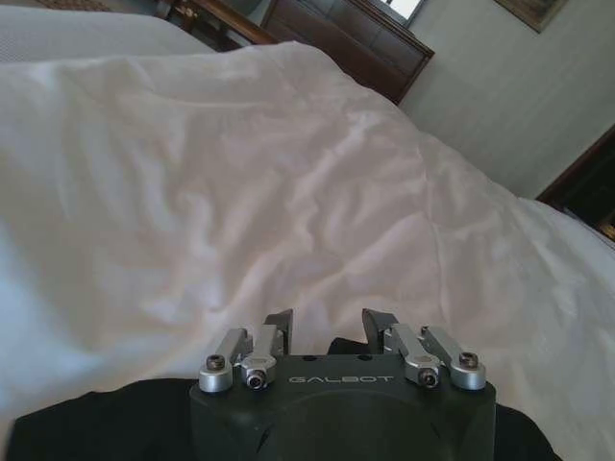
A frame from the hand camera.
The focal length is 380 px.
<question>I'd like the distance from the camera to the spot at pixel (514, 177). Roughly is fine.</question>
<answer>roughly 333 cm</answer>
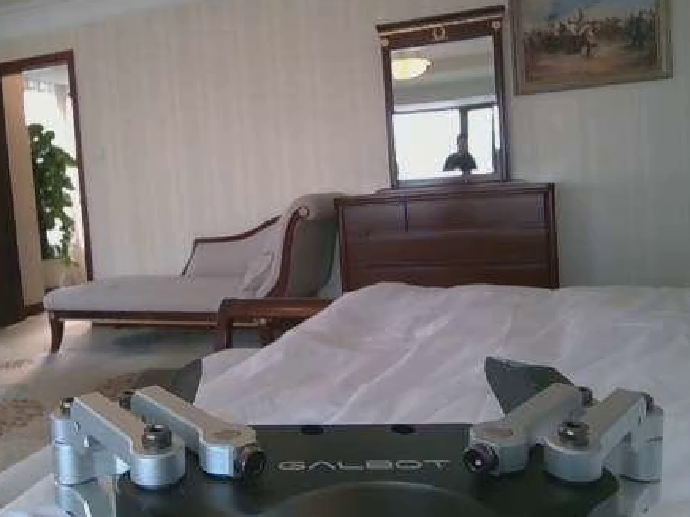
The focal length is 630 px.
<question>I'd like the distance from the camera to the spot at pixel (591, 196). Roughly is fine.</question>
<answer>roughly 353 cm</answer>
